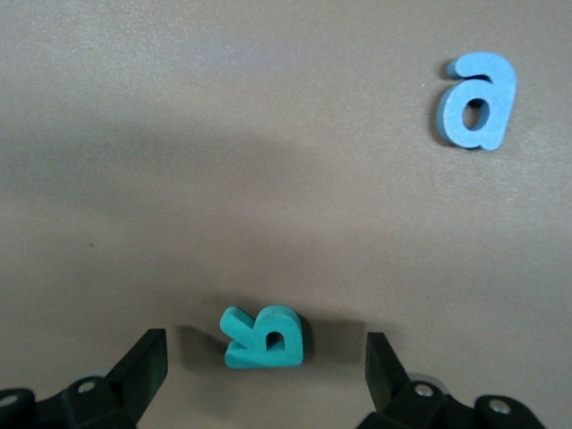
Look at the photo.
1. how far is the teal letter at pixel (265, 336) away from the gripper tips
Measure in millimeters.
approximately 26 millimeters
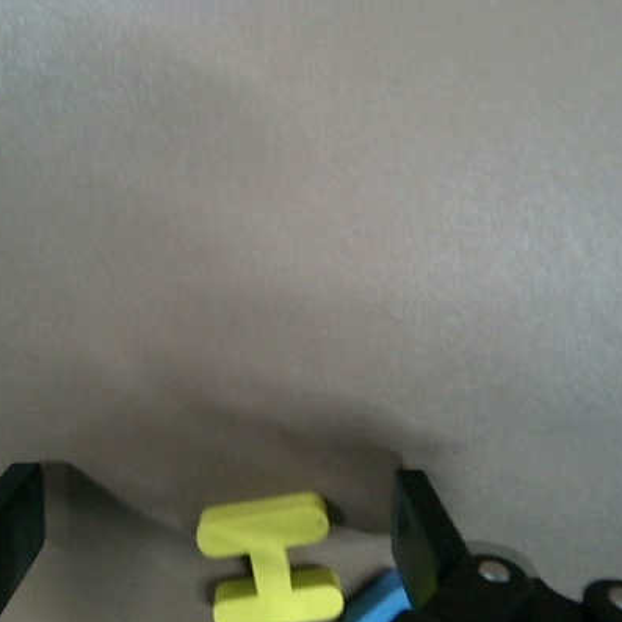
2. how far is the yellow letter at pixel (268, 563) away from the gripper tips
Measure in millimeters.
approximately 25 millimeters
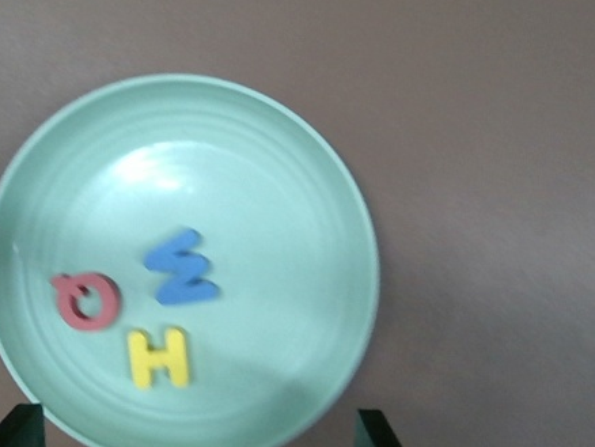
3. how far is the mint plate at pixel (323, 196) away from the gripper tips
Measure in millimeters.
approximately 145 millimeters
